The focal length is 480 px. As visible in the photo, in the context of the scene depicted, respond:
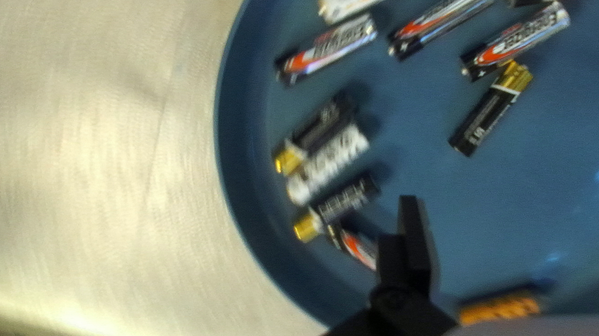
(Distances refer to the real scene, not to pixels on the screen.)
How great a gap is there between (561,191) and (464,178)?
2.09 inches

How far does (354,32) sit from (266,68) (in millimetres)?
46

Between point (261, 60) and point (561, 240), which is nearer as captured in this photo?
point (261, 60)

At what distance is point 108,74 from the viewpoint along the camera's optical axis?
0.823ft

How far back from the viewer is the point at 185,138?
0.846 ft

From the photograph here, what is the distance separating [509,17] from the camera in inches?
8.63

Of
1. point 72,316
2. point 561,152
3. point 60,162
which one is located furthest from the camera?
point 72,316

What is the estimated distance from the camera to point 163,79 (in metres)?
0.249

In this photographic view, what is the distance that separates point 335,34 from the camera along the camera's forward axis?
0.722ft

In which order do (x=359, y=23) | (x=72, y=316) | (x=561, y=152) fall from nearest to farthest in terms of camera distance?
(x=359, y=23)
(x=561, y=152)
(x=72, y=316)

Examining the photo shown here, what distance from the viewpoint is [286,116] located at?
0.244 metres

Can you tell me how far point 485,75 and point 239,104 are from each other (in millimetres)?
118

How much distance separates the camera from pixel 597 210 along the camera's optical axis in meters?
0.246

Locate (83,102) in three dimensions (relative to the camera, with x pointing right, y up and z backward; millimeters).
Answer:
(-109, 33, -257)

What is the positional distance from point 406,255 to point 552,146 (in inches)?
6.41

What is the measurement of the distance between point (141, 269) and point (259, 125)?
0.117 m

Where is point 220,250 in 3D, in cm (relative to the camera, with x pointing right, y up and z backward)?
(-4.5, -4.7, -27.8)

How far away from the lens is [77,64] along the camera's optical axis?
9.87 inches

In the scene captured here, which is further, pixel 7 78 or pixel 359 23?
pixel 7 78

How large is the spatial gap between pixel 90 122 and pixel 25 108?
1.28 inches

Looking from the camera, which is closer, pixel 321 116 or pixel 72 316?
pixel 321 116

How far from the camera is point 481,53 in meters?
0.216

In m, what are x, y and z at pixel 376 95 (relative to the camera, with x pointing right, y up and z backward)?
(0.039, 0.036, -0.237)
